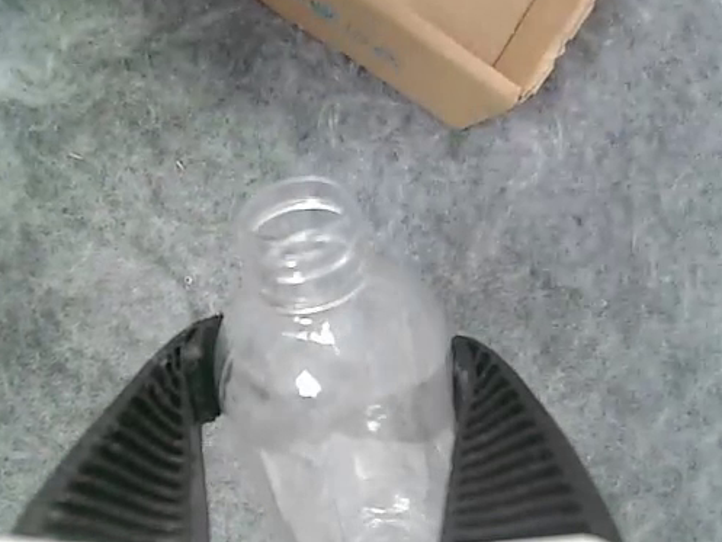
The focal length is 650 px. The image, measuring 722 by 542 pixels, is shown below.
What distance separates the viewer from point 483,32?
224mm

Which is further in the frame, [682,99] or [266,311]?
[682,99]

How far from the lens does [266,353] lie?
12.1cm

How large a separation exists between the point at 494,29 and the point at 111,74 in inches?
5.11

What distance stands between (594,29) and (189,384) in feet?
0.64

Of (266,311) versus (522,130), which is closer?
(266,311)

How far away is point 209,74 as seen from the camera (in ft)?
0.71

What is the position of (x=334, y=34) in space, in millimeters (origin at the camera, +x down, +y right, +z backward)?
(-75, -8, -205)

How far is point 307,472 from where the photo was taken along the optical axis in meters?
0.12

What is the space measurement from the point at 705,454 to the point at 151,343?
20.3 centimetres

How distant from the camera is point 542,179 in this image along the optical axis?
0.762ft

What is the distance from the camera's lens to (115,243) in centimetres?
21.5

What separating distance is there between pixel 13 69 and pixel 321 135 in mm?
100

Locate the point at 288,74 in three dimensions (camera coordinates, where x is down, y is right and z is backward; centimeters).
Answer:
(-6.6, -2.5, -21.9)

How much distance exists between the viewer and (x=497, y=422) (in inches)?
4.14

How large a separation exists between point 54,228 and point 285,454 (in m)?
0.13

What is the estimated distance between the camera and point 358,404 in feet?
0.39

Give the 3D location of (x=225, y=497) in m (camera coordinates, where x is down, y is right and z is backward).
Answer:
(0.076, -0.045, -0.223)

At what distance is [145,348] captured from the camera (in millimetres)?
218

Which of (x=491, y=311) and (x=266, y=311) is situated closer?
(x=266, y=311)

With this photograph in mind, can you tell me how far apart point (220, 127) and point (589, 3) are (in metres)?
0.12
